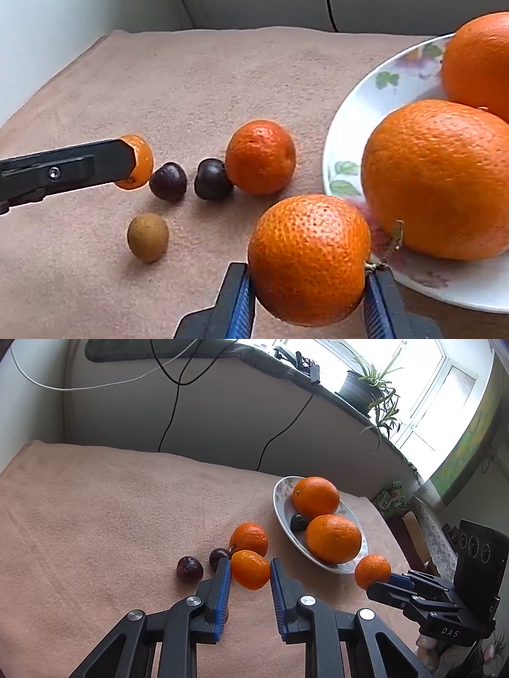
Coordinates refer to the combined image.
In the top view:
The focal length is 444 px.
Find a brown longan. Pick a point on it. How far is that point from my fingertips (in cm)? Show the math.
Where the fingertips would meet: pixel (308, 288), depth ≈ 12.9 cm
Brown longan: pixel (148, 238), depth ≈ 23.4 cm
Ahead = object depth − fingertip depth = 23.4 − 12.9 = 10.5 cm
Right of the fingertips ≈ -8.8 cm
Down from the fingertips ≈ 0.4 cm
Distance = √(ahead² + right² + down²) = √(10.5² + (-8.8)² + 0.4²) = 13.7 cm
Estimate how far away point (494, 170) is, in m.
0.138
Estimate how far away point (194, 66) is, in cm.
38.2
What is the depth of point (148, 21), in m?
0.585
